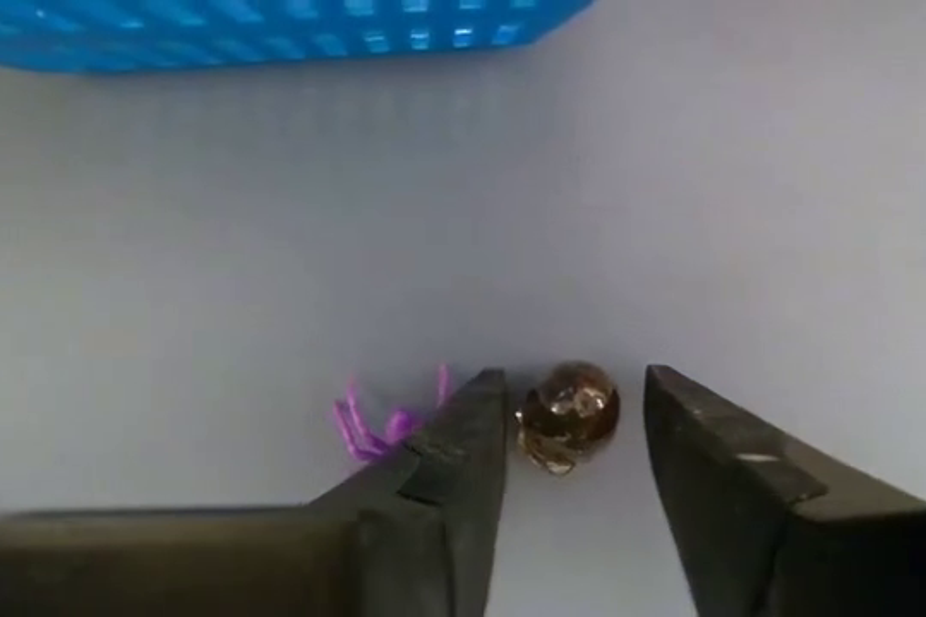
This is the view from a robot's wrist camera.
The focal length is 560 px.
Estimate the straight-line distance from the gripper tips to the small dark round trinket @ (566, 412). In inches, please. Use a full sentence.

The separation between the fingertips and the small dark round trinket @ (566, 412) measures 0.4 inches.

